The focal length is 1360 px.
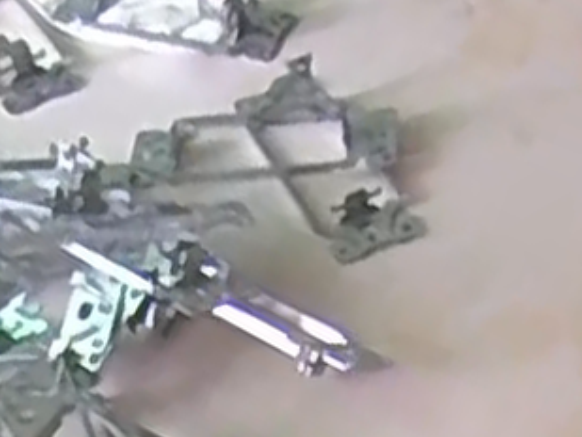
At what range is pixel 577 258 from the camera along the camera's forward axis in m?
0.488

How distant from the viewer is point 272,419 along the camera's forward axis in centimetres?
43.4

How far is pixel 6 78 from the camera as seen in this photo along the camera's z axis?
1.899ft

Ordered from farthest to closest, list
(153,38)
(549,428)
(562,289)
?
(153,38) > (562,289) > (549,428)

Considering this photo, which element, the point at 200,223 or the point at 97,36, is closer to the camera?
the point at 200,223

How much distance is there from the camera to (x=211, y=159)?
536 mm

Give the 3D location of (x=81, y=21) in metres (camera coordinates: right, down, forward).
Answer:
(-0.092, -0.086, 0.605)

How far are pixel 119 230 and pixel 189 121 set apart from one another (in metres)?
0.098

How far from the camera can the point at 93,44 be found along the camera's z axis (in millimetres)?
592

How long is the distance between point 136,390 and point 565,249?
0.162 m

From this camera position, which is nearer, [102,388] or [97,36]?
[102,388]

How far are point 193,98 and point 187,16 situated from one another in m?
0.046

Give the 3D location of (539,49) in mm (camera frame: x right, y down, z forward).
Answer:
(102, -69, 567)

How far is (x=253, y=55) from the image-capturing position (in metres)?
0.586

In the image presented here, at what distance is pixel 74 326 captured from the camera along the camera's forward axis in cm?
44.6

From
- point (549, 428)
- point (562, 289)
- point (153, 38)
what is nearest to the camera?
point (549, 428)

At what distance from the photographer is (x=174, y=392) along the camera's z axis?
1.495 feet

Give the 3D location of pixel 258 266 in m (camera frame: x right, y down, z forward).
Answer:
(-0.011, 0.017, 0.471)

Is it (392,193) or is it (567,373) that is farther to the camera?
(392,193)

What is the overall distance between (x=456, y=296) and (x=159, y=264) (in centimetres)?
10.4

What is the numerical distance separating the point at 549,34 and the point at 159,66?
0.163 meters

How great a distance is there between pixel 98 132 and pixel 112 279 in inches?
4.90

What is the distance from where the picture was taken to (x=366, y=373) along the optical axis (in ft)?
1.475
